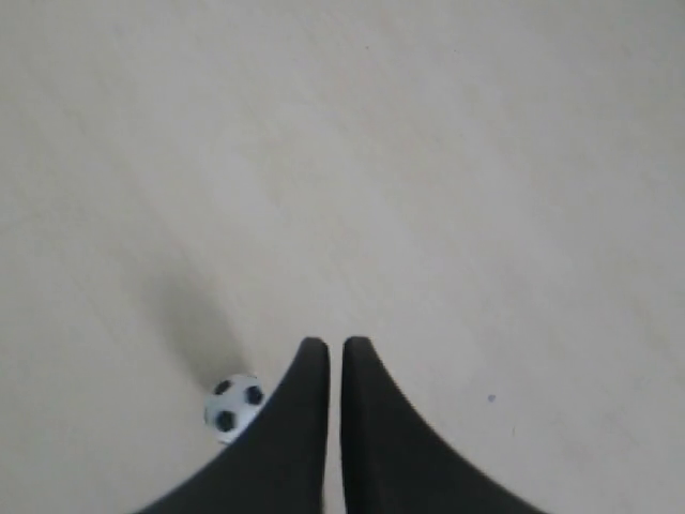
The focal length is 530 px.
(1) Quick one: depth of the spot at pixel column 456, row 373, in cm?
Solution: Roughly 31.4cm from the viewpoint.
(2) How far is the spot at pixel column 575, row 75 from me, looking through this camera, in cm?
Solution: It's roughly 33.6cm from the lens.
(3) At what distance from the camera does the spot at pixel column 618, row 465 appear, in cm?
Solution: 32.4cm, roughly.
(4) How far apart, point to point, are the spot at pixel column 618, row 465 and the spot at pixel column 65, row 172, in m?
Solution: Straight line: 0.366m.
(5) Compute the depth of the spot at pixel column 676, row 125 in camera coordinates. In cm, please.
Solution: 34.4cm from the camera.
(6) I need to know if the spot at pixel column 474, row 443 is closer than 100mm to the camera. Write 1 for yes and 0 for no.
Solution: 0
